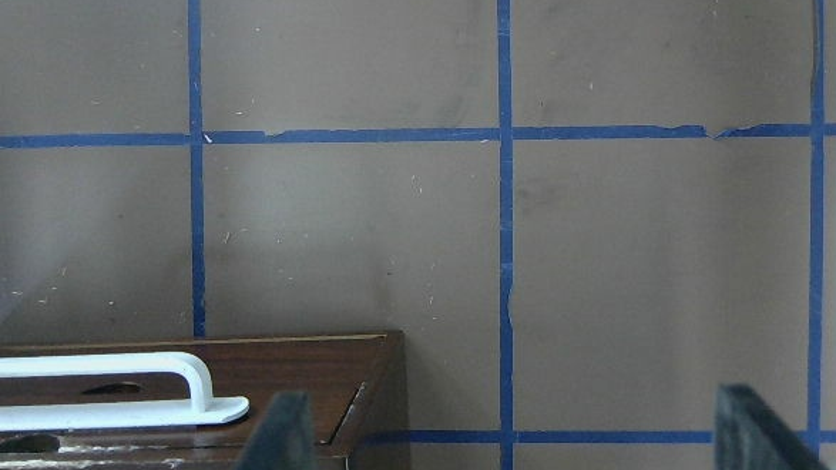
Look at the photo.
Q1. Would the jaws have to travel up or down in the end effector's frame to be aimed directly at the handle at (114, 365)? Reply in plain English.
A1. In the gripper's frame, the vertical direction toward the handle at (114, 365) is down.

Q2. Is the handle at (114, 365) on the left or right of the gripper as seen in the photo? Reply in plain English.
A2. From the hand's current position, the handle at (114, 365) is to the left.

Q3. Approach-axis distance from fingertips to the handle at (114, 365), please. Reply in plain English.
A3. Moving straight along its axis, the tool tip reaches the level of the handle at (114, 365) after 226 mm.

